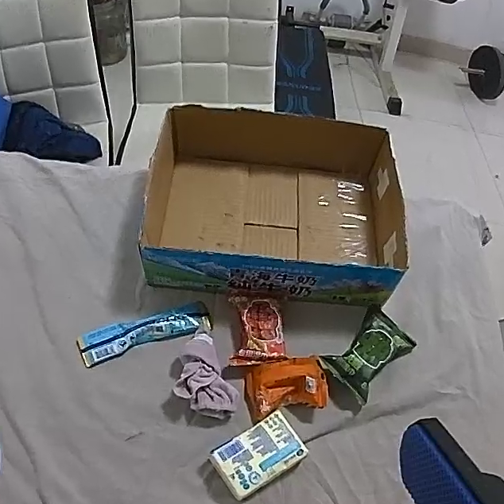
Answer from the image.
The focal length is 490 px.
Q: What camera-frame translation would place the crumpled purple cloth near 203,378 exactly where the orange snack packet near 287,384 is (left/right, up/down, forward/back)?
A: 105 millimeters to the right; 8 millimeters down; 2 millimeters back
Q: Looking at the gripper camera image, is the orange snack packet narrower than 40 millimeters?
A: No
